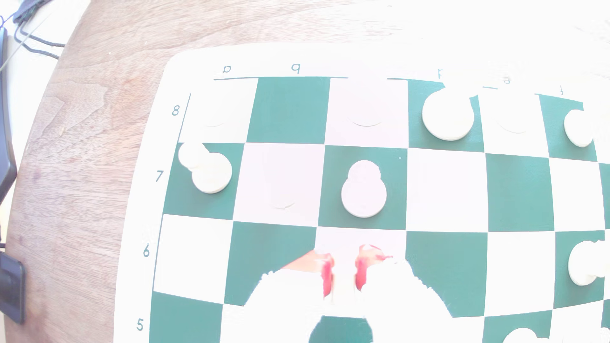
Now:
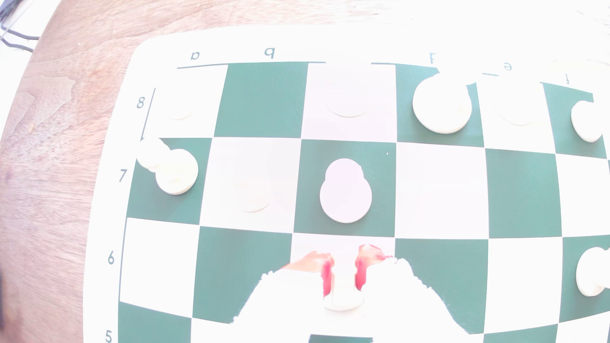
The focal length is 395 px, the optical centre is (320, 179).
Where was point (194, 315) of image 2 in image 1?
[226, 301]
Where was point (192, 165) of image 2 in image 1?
[226, 167]
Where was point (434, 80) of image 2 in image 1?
[441, 94]
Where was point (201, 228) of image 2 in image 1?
[234, 223]
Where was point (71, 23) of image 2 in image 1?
[99, 32]
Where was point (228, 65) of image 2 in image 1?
[258, 78]
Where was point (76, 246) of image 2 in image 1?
[110, 242]
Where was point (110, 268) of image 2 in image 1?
[145, 261]
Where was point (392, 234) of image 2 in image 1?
[403, 227]
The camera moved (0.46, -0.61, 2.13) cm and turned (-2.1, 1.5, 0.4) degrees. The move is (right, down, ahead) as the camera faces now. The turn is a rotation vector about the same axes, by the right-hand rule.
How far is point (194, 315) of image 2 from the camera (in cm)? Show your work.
In image 1: (226, 301)
Lens distortion: too large to triangulate
Estimated depth ≈ 13.7 cm
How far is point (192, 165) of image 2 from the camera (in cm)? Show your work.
In image 1: (226, 167)
Lens distortion: too large to triangulate
Estimated depth ≈ 15.2 cm
